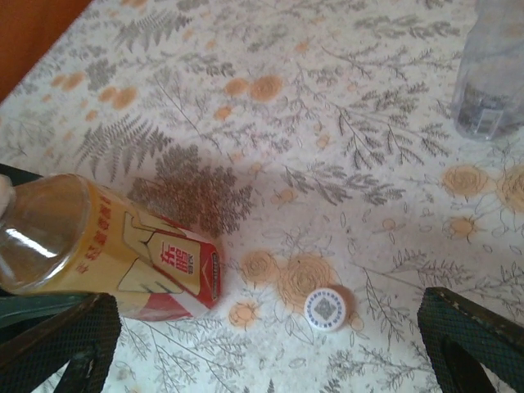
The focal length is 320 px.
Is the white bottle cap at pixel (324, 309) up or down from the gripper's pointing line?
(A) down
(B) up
A
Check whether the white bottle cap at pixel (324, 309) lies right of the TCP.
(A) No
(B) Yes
B
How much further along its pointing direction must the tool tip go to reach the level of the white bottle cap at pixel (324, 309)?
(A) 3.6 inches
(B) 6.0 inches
A
